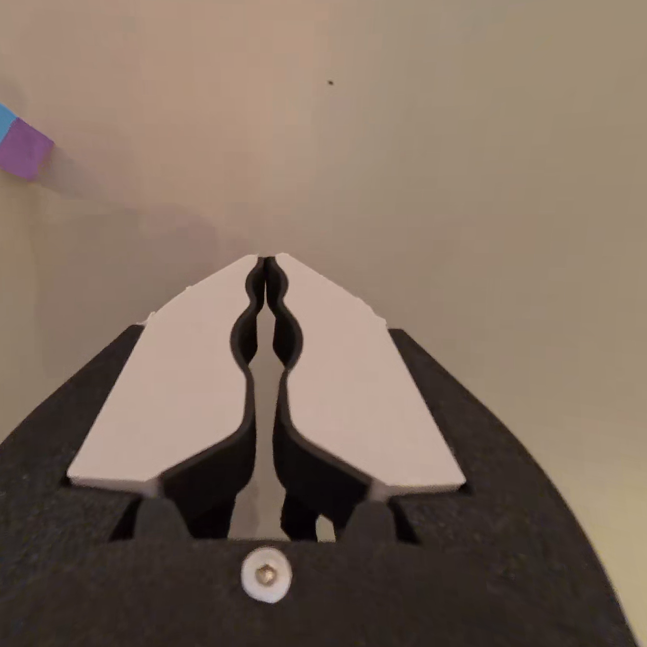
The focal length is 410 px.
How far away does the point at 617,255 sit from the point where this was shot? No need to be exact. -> 7in.
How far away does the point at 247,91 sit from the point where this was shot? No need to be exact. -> 7in.
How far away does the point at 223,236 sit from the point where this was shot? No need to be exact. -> 7in.
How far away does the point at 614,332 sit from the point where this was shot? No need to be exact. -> 7in.
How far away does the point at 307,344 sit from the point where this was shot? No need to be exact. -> 4in.
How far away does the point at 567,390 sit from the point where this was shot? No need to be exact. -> 7in.
